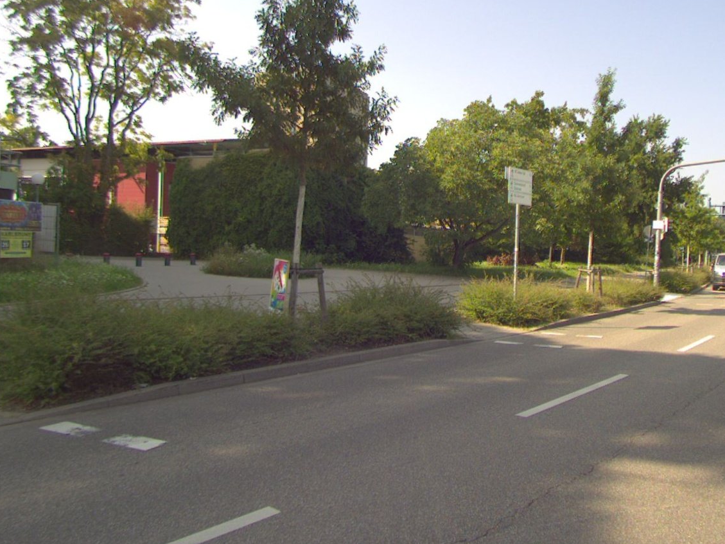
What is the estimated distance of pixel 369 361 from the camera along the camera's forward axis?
870 centimetres

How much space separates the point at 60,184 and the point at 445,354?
117 ft

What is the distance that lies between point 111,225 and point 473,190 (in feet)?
80.7

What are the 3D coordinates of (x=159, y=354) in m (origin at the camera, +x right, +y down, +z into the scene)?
(-2.13, 0.83, 6.83)

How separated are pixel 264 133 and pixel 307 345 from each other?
9.29 feet

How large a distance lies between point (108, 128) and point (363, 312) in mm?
34327

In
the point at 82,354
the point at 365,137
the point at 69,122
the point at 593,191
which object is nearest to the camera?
the point at 82,354

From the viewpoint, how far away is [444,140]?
88.7 ft

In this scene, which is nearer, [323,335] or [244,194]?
[323,335]

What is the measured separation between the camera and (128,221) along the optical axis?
138ft

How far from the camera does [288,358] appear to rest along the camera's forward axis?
27.2 feet

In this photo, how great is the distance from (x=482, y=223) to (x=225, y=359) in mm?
25685

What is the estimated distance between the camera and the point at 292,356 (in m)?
8.33

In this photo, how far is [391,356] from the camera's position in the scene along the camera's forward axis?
9215mm

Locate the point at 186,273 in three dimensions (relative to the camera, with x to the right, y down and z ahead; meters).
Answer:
(-5.98, 0.06, 22.04)

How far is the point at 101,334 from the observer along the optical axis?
21.9ft

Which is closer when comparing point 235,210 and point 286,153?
point 286,153

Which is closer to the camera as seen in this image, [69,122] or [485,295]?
[485,295]

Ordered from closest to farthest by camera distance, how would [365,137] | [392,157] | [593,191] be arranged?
[365,137] < [593,191] < [392,157]

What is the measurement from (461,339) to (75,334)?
251 inches

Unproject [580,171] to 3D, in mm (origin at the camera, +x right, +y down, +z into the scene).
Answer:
(6467, -2874, 18560)

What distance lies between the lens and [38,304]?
6.74m

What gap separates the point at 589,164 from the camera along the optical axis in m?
17.8
